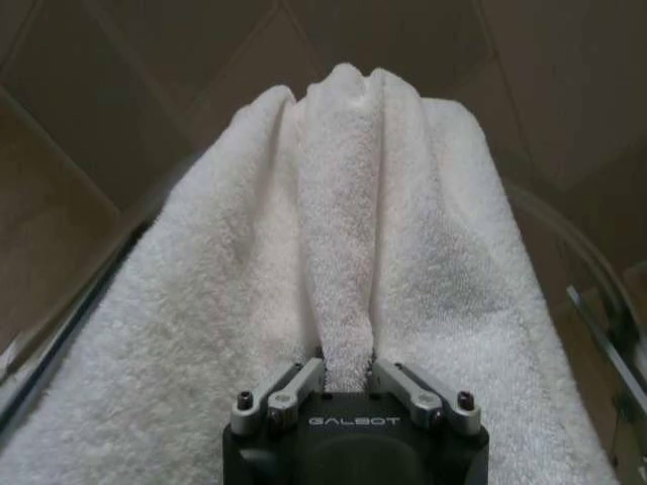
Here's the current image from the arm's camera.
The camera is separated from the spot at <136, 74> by 0.72 metres.
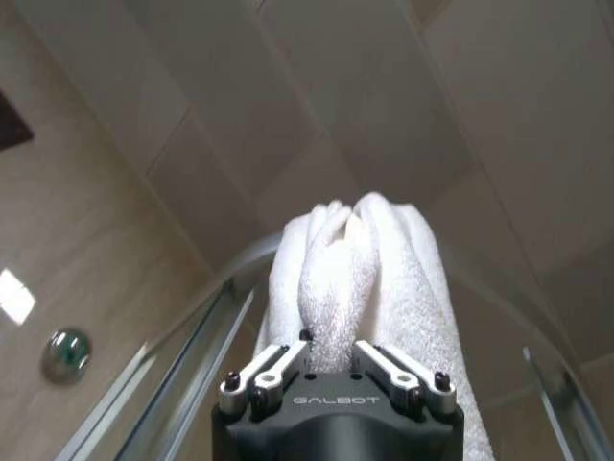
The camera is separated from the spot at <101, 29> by 0.93 metres.
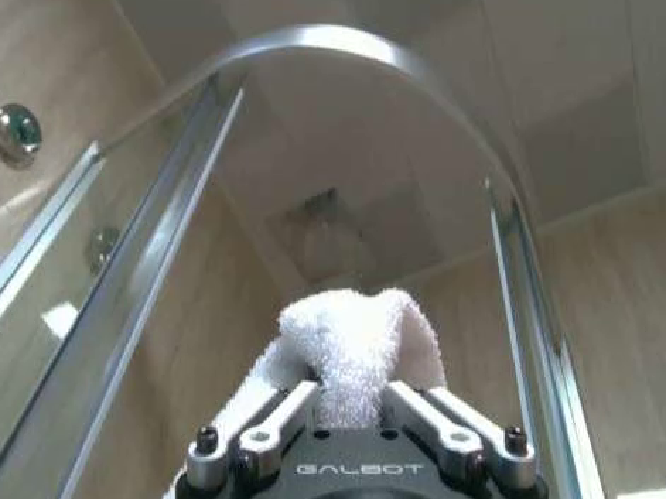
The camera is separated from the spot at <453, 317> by 1.40 metres.
